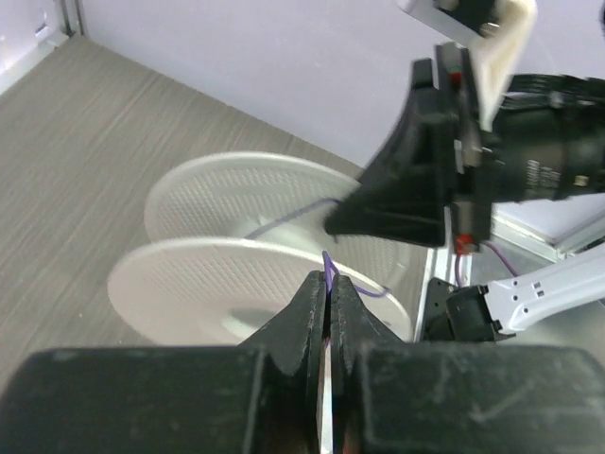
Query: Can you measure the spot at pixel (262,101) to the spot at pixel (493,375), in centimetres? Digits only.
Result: 76.5
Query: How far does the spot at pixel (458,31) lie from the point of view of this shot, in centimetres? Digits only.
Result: 15.0
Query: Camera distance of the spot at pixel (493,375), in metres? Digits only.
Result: 0.032
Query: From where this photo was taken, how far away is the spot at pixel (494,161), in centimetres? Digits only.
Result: 18.2
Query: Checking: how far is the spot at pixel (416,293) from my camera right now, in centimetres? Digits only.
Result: 66.2
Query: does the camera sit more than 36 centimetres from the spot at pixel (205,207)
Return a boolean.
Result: False
